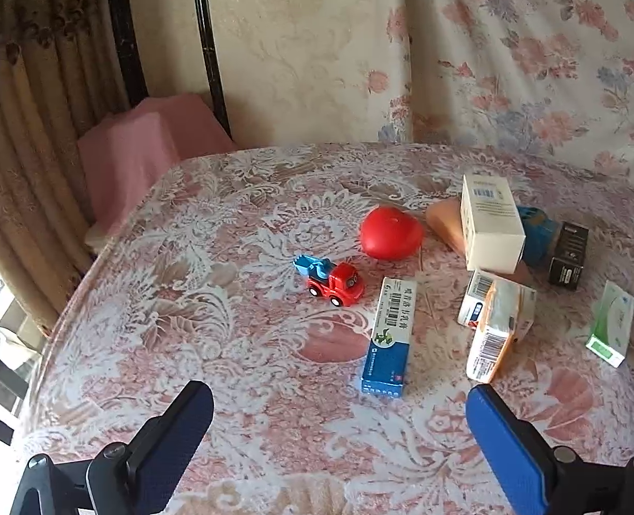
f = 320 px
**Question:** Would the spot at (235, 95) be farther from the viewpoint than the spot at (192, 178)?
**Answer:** yep

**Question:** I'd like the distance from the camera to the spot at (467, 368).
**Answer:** 0.231m

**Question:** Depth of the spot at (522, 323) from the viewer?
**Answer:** 0.228m

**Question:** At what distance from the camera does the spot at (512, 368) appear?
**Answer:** 0.229m

